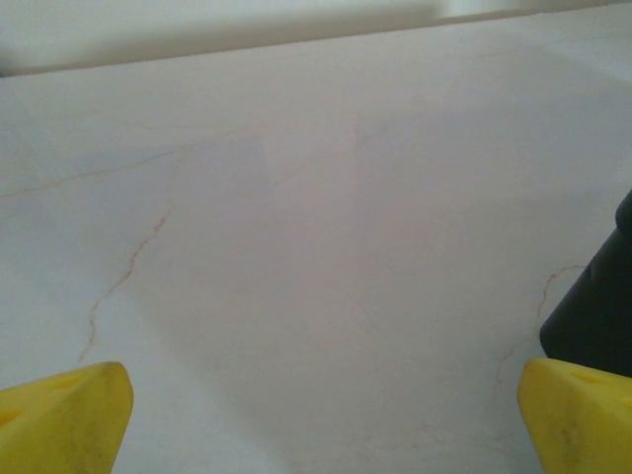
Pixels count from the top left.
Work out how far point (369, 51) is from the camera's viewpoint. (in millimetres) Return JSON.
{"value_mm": 358}

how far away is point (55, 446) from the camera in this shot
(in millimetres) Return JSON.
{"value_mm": 70}

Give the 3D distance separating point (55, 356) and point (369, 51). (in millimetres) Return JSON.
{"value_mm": 335}

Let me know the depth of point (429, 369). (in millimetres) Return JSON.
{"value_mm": 160}

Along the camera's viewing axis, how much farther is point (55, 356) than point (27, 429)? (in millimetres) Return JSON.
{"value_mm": 114}

